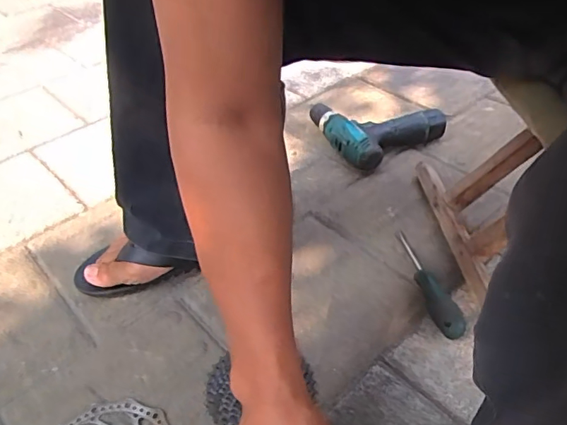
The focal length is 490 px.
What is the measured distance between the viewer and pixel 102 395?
54.7 cm

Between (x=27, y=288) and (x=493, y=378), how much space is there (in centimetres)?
60.9

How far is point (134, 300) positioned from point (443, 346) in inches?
15.87

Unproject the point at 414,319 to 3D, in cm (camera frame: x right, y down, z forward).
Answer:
(16.7, 13.7, 61.3)

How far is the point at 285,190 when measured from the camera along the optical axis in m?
0.395

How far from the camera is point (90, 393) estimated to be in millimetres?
548

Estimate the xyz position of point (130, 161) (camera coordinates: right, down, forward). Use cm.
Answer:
(-16.9, -5.5, 54.9)

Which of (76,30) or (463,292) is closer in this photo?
(463,292)

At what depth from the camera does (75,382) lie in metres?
0.562

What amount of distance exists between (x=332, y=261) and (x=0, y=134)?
2.396 feet

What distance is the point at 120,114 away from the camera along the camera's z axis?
0.541m

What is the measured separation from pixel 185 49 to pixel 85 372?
1.399ft

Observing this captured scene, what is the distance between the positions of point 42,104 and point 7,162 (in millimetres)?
212

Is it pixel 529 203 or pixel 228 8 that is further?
pixel 228 8

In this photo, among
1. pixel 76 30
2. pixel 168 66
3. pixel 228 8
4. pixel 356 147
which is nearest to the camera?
pixel 228 8

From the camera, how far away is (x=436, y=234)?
0.723 meters

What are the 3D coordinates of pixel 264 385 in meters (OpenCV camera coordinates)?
(-0.015, 0.141, 0.385)

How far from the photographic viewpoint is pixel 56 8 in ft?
4.905

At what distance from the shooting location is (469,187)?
71.6 centimetres

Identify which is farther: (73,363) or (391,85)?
(391,85)

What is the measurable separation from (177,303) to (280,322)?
29.5 centimetres

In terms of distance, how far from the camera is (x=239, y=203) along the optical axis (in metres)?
0.372

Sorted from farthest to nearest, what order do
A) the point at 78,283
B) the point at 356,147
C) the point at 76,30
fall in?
the point at 76,30 > the point at 356,147 > the point at 78,283
